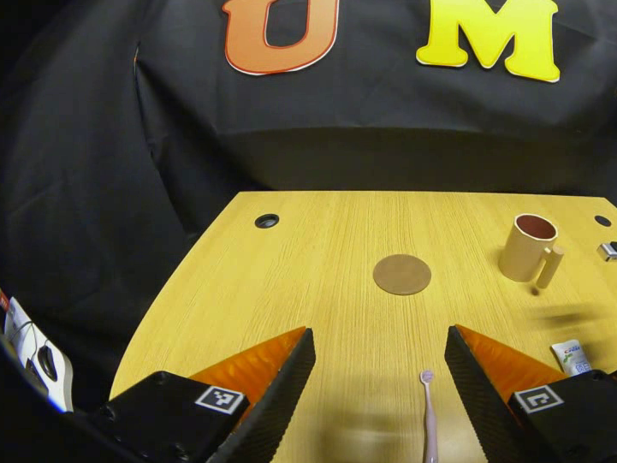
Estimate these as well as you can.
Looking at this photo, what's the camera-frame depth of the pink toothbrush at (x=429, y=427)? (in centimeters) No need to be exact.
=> Seen from the camera, the pink toothbrush at (x=429, y=427) lies at a depth of 20 centimeters.
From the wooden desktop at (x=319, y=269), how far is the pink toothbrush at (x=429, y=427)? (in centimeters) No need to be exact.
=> The direct distance between the wooden desktop at (x=319, y=269) and the pink toothbrush at (x=429, y=427) works out to 31 centimeters.
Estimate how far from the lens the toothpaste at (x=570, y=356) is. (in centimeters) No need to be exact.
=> The toothpaste at (x=570, y=356) appears at a camera distance of 19 centimeters.
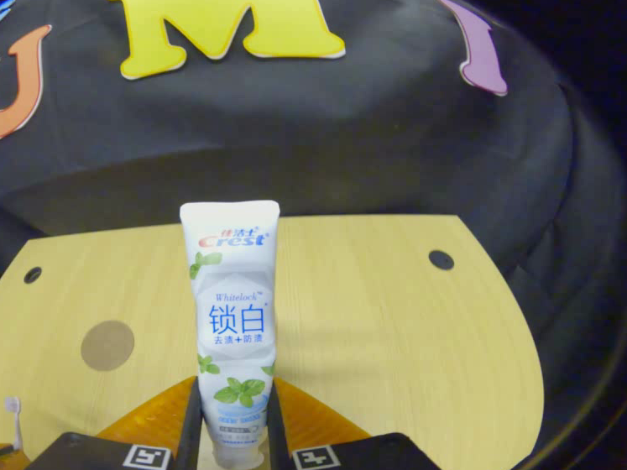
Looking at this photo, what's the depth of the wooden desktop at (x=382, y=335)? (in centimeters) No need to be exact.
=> Seen from the camera, the wooden desktop at (x=382, y=335) lies at a depth of 36 centimeters.
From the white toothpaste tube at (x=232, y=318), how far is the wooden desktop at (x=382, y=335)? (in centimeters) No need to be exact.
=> The direct distance between the white toothpaste tube at (x=232, y=318) and the wooden desktop at (x=382, y=335) works out to 31 centimeters.
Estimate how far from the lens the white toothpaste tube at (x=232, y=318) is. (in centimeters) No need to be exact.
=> The white toothpaste tube at (x=232, y=318) appears at a camera distance of 10 centimeters.
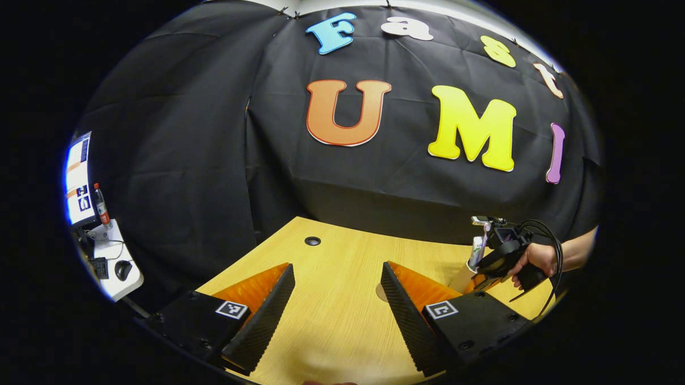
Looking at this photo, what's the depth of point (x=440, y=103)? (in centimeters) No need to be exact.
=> Seen from the camera, point (x=440, y=103) lies at a depth of 49 centimeters.
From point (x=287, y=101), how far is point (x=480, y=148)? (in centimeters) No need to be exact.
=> The direct distance between point (x=287, y=101) and point (x=480, y=148) works out to 76 centimeters.
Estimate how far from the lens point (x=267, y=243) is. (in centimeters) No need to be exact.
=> Point (x=267, y=243) appears at a camera distance of 54 centimeters.
